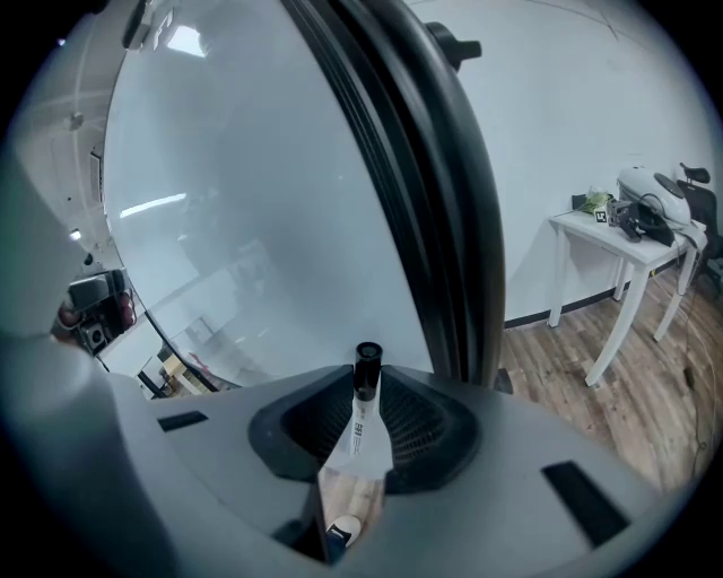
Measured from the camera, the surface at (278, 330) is 12.8 centimetres away.
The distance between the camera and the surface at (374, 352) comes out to 10.4 centimetres.
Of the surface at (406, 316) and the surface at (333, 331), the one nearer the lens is the surface at (406, 316).
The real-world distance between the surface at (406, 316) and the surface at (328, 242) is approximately 5.7 centimetres.
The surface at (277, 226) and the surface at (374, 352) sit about 9.4 centimetres from each other.
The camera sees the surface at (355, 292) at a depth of 9.2 centimetres.
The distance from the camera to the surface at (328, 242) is 8.1 centimetres.
